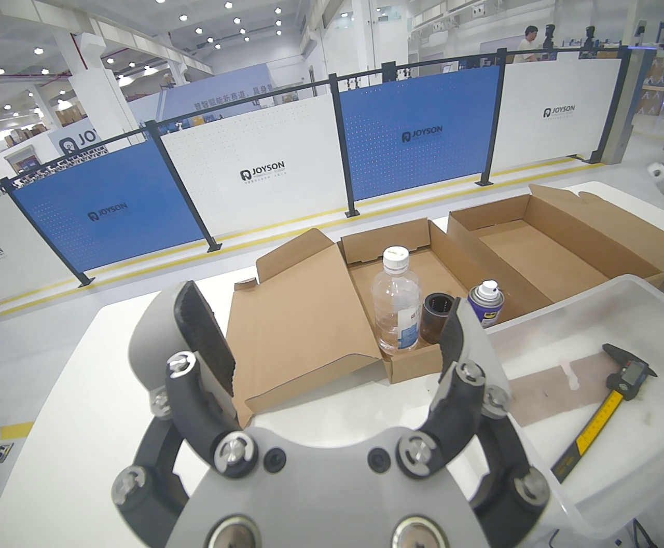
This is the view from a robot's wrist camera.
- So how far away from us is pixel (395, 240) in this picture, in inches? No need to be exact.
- 22 inches.
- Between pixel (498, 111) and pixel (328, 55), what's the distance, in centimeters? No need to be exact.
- 187 centimeters.
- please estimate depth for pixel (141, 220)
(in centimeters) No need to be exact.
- 228 centimeters.
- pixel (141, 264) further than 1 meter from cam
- Yes.
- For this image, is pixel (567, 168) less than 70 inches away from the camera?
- No.
